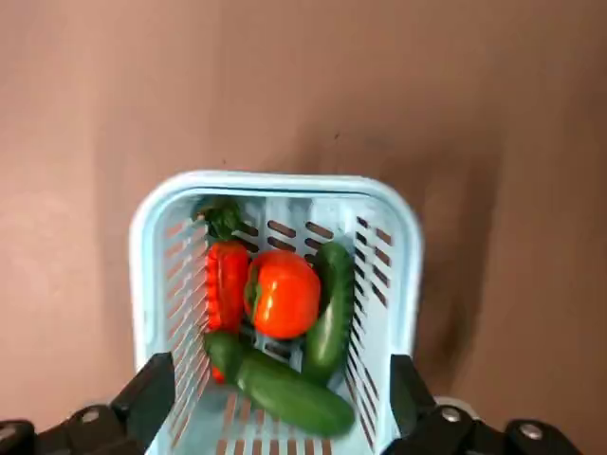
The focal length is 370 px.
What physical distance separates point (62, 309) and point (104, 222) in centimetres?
11.5

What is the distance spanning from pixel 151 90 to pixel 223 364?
28.3 cm

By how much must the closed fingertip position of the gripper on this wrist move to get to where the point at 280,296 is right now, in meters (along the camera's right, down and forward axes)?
(-0.014, 0.008, 0.187)

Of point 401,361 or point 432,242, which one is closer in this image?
point 401,361

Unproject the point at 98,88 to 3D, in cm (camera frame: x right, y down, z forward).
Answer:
(-20.7, -14.1, 36.5)

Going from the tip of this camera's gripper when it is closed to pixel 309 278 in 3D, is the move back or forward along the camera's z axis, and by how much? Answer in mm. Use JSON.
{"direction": "forward", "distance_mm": 201}

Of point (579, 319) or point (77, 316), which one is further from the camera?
point (579, 319)

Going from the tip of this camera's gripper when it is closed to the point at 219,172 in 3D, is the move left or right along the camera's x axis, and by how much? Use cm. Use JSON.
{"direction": "left", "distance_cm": 5.0}

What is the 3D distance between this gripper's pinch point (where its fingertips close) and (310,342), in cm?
24.4

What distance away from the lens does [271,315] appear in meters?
0.34

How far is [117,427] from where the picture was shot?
0.09 metres

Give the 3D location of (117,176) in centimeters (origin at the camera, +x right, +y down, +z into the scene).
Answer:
(-19.7, -5.5, 38.3)

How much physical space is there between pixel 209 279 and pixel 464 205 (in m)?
0.29

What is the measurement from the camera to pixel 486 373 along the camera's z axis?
0.45m

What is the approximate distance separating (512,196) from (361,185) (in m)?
0.25

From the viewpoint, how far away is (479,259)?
0.42m

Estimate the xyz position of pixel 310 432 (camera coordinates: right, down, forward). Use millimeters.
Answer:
(6, 198, 355)

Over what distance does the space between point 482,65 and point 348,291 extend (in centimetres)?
27.2

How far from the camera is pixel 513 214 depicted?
410mm

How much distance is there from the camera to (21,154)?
0.38 m

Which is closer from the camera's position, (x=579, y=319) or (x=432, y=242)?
(x=432, y=242)

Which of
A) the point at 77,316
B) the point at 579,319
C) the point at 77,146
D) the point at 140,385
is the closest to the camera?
the point at 140,385

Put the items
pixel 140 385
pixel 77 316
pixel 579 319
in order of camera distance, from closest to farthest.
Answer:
pixel 140 385 → pixel 77 316 → pixel 579 319

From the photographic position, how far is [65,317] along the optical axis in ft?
1.35

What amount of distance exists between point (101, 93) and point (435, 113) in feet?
1.13

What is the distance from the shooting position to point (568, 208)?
411 millimetres

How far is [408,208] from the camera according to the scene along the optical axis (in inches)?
9.90
